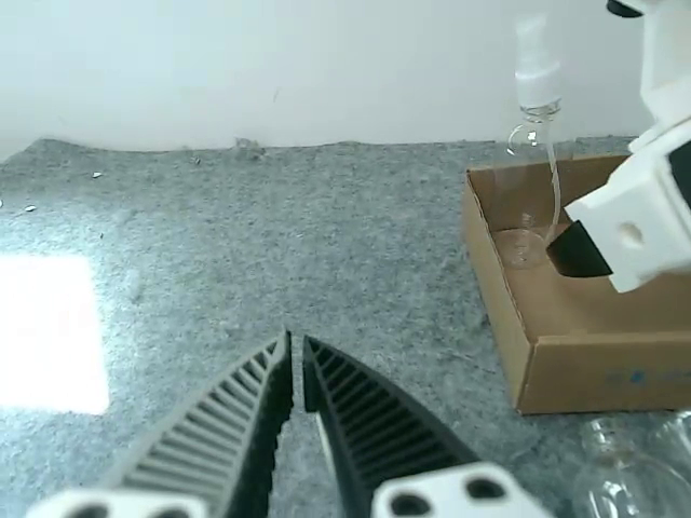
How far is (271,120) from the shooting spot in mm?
602

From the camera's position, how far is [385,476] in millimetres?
80

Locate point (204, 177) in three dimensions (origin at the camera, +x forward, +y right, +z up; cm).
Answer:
(54.2, -15.6, 9.4)

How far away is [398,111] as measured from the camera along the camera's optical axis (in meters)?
0.567

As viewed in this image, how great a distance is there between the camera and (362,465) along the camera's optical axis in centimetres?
8.3

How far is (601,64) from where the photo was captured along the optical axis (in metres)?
0.484

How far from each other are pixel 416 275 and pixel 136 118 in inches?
17.43

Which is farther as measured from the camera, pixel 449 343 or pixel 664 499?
pixel 449 343

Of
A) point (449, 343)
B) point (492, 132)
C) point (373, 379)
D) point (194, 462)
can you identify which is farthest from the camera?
point (492, 132)

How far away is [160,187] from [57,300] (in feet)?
0.550

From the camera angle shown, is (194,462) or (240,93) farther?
(240,93)

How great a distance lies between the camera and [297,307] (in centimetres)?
38.8

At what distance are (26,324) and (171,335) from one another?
0.135 m

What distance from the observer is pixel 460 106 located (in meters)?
0.548

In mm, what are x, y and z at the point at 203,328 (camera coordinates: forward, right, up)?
(372, -107, -51)

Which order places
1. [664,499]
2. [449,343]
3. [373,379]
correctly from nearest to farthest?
[373,379]
[664,499]
[449,343]

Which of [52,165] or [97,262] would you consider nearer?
[97,262]

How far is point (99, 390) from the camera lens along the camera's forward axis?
0.340m

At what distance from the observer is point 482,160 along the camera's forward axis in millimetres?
506

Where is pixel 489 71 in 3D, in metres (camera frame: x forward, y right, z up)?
(0.515, 0.153, 0.201)

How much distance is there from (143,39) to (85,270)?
0.284 m

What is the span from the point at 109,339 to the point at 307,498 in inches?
8.59

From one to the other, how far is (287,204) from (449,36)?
23.9 cm
